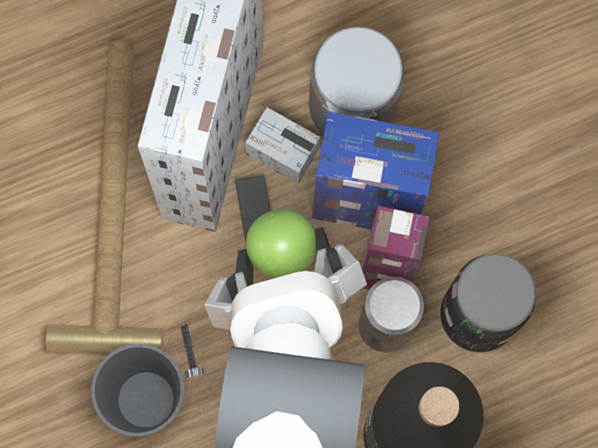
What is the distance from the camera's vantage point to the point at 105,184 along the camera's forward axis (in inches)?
63.14

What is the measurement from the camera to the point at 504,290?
4.820 ft

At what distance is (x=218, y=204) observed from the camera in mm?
1577

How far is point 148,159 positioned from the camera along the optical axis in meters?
1.37

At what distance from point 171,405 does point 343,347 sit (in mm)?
176

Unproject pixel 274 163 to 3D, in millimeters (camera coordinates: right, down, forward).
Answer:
(-24, -60, 1600)

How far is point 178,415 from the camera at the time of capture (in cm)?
158.2

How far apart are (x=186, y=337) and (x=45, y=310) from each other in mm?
142

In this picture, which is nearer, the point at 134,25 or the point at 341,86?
the point at 341,86

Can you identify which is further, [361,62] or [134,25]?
[134,25]

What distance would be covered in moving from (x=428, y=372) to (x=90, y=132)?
1.585ft

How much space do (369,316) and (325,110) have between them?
209 mm

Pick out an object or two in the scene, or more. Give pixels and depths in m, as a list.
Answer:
- box (394,245): 1.411 m
- bottle (426,410): 1.275 m

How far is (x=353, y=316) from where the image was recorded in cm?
160.4

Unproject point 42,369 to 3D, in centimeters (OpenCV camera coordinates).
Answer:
(-24.9, 14.1, 159.0)

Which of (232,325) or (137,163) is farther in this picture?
(137,163)

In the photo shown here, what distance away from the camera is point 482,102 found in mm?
1649

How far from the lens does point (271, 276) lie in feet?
4.47
